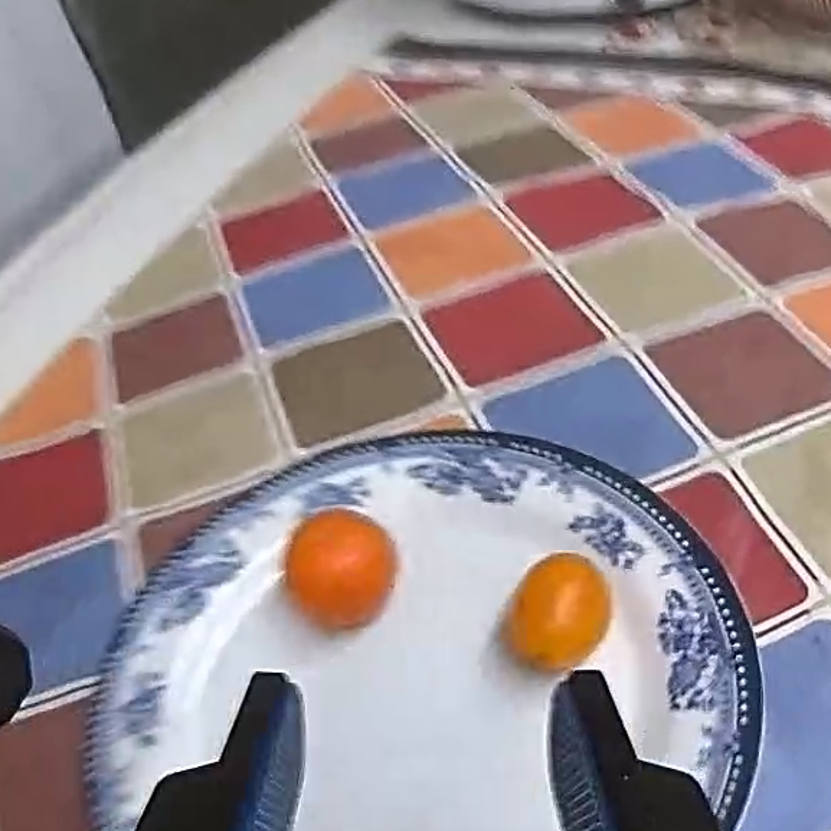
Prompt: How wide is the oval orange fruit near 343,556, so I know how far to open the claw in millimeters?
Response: 38 mm

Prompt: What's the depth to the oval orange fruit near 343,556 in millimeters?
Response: 292 mm

